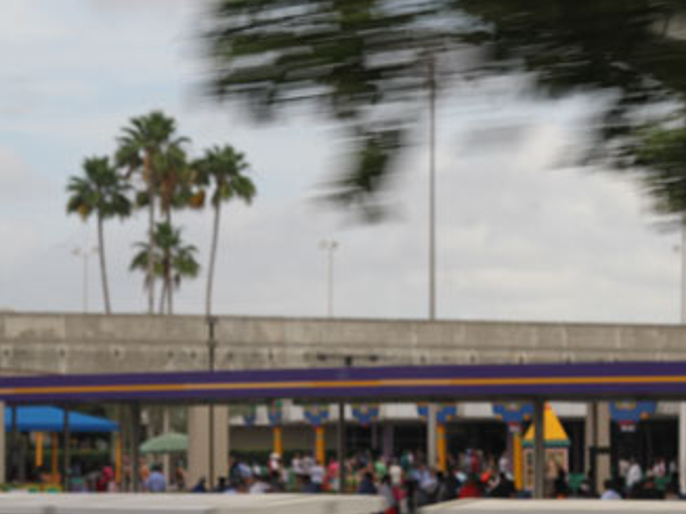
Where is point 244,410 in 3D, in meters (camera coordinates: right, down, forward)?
(-3.72, 5.78, 64.17)

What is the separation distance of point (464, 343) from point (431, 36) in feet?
160

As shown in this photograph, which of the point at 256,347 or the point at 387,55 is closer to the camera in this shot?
the point at 387,55

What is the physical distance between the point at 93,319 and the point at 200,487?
18502mm

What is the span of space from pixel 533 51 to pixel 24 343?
48199 mm

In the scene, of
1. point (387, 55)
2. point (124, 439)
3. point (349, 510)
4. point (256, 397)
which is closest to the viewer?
point (387, 55)

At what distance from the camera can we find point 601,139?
421 cm

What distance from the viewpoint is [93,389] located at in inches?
1477

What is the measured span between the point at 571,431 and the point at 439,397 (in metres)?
22.8

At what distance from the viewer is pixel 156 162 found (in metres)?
65.4

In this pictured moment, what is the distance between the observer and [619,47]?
12.7 feet

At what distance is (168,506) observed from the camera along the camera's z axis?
38.2 ft

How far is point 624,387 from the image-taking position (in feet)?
97.2

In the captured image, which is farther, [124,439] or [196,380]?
[124,439]

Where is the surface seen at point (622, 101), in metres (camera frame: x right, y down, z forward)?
(0.68, -0.38, 4.14)

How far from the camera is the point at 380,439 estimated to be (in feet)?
217

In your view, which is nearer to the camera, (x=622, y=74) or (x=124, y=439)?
(x=622, y=74)

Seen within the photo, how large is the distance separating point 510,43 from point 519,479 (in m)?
35.9

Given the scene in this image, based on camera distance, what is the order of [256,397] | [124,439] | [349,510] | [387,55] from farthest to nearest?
[124,439] → [256,397] → [349,510] → [387,55]

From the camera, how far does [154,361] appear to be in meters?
51.2

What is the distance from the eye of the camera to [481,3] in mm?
3660

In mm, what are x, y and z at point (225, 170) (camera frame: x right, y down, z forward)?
(-4138, -3028, 60014)

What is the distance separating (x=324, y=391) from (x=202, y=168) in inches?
1234
